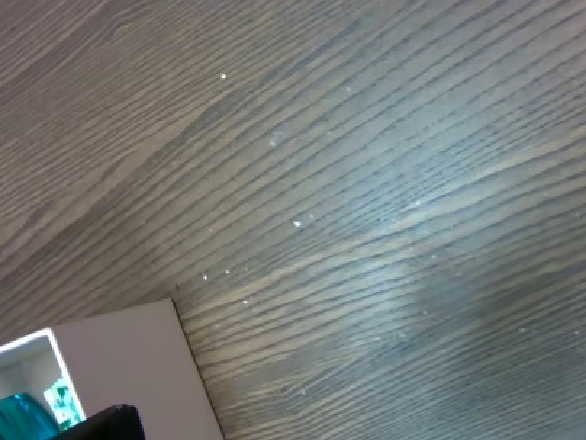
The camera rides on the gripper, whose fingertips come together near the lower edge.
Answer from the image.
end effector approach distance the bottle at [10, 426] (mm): 178
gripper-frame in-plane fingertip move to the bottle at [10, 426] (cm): 25 to the left / 17 down
